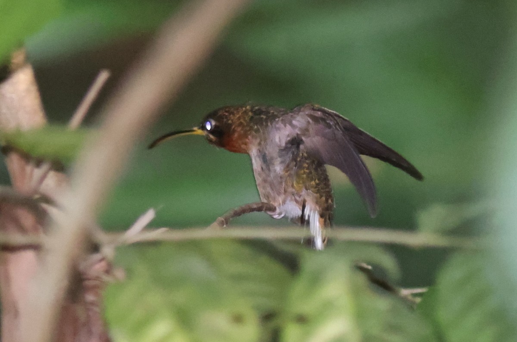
Would the hummingbird make it through a 2cm-wide passage? Write 1 for yes and 0 for no. 0
Let me check the distance from the small twig at 71,126 to the hummingbird at 297,157. Report lengths in cm. Approx. 9cm
How far is the hummingbird from me, looking through this camera? Report lengths in cm. Approx. 28cm
